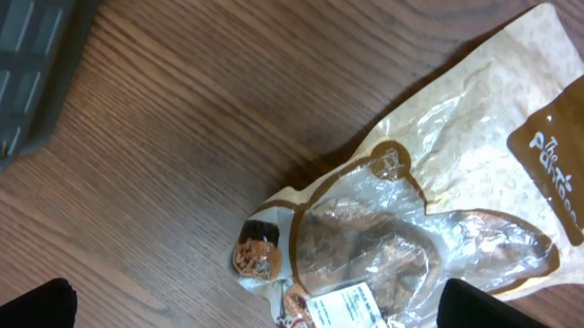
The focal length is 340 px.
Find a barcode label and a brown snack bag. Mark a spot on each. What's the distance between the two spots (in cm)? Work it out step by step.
Barcode label: pixel (345, 312), depth ≈ 20.9 cm
Brown snack bag: pixel (452, 201), depth ≈ 18.4 cm
Offset across the image ≈ 8.6 cm
Depth offset = 20.9 − 18.4 = 2.5 cm
Distance = √(offset across the image² + depth offset²) = √(8.6² + 2.5²) = 9.0 cm
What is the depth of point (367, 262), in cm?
20.0
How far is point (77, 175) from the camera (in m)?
0.256
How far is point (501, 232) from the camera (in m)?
0.180
